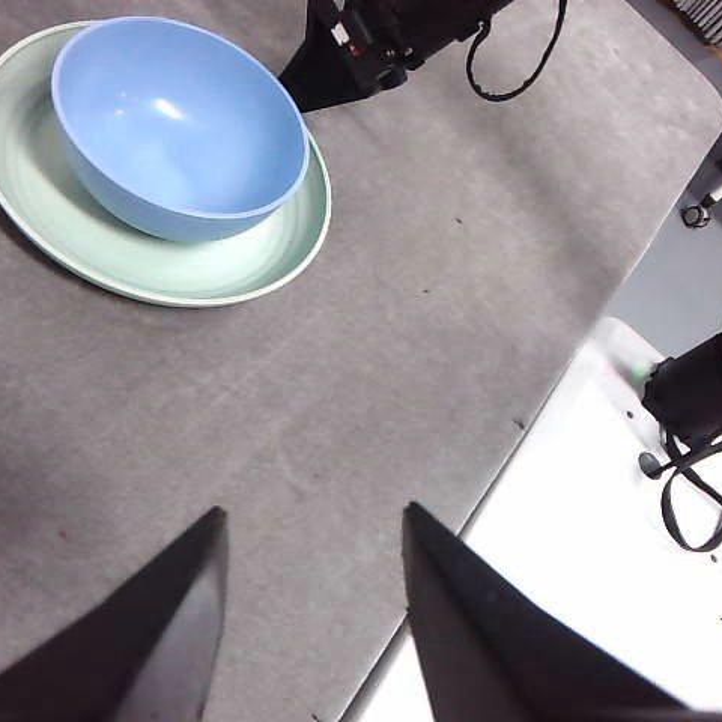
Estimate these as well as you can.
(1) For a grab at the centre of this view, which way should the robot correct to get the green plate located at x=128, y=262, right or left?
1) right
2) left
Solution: 2)
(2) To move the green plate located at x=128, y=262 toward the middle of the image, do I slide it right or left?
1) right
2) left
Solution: 1)
